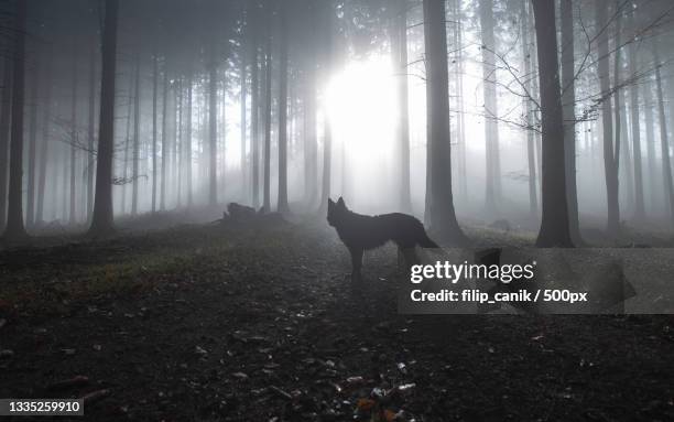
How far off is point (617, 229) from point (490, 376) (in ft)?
60.7

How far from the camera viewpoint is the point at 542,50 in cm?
892

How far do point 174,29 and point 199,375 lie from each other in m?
35.1

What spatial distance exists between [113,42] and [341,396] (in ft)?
60.6

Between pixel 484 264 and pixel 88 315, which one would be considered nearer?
pixel 88 315

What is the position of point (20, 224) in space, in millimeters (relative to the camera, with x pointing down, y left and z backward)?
(621, 14882, -15867)

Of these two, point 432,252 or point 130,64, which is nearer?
point 432,252

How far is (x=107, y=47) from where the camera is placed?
15.3 meters

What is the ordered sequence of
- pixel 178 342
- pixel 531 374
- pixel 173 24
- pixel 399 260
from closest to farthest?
pixel 531 374 → pixel 178 342 → pixel 399 260 → pixel 173 24

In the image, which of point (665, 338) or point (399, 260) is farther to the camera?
point (399, 260)

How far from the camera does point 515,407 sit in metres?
3.25

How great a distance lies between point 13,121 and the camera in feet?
52.0

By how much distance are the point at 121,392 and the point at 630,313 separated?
698 centimetres

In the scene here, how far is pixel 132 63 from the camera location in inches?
1267

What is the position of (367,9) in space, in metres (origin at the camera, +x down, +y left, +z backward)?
(-14.49, -2.18, -24.27)

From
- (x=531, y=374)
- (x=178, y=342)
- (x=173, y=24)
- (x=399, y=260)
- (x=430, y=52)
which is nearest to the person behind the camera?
(x=531, y=374)

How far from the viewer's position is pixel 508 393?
3467mm

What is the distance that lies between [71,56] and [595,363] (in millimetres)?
42244

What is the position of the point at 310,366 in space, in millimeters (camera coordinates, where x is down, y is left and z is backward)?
(1946, 338, -4230)

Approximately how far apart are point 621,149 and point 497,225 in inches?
1535

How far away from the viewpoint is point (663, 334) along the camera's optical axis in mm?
4496

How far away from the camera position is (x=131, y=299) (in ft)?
18.7

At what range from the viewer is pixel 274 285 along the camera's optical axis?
24.5 feet
